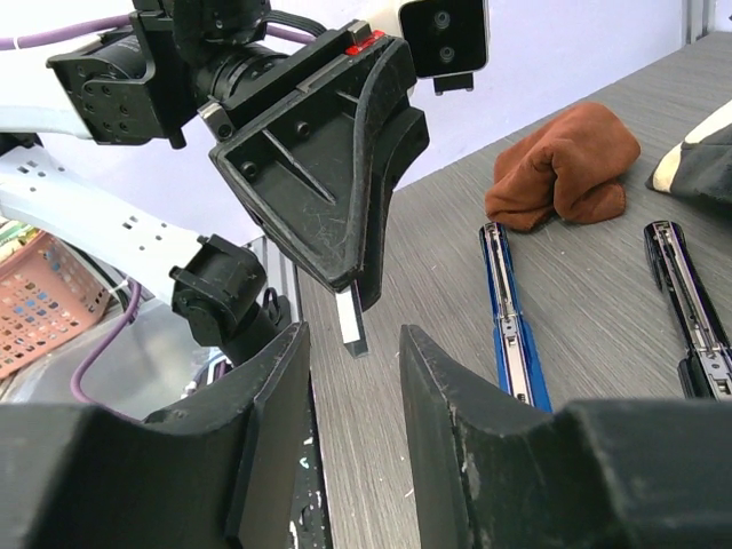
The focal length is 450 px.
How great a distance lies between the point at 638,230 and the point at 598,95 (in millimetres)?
333

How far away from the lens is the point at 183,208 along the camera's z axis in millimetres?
734

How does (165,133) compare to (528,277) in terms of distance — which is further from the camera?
(528,277)

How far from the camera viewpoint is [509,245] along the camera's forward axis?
49.3 centimetres

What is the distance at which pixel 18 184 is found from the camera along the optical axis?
15.69 inches

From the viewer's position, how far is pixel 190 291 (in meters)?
0.409

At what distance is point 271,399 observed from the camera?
0.089 m

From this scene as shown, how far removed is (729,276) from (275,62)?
14.79 inches

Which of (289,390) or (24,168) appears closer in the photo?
(289,390)

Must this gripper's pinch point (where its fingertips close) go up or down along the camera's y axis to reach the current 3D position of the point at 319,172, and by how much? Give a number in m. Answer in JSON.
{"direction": "up", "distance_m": 0.062}

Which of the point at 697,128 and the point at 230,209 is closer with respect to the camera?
the point at 697,128

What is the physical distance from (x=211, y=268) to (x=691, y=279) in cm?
40.2

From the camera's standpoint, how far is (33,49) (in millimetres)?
304

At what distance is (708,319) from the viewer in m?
0.307

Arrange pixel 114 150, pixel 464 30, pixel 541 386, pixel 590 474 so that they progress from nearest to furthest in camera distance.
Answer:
pixel 590 474 < pixel 464 30 < pixel 541 386 < pixel 114 150

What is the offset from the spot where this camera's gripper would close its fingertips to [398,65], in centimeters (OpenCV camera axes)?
(1.9, -11.3, 4.9)

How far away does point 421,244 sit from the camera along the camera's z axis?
56.7 cm

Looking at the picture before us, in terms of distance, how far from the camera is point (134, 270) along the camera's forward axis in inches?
16.61

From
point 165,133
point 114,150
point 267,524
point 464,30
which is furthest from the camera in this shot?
point 114,150

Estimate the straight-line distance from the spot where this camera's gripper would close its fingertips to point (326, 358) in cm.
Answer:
34.0

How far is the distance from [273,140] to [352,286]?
0.075 metres

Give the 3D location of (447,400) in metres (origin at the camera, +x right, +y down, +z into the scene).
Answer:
(0.016, 0.022, 0.082)

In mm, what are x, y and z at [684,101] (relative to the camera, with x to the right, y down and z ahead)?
(405, -223, 555)

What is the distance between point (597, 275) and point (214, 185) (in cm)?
57.0

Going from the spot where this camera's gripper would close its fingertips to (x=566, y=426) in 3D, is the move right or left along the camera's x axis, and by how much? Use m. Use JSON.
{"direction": "right", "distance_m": 0.020}

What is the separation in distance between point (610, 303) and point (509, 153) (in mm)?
255

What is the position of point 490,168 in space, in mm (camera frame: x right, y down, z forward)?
(183, -156, 630)
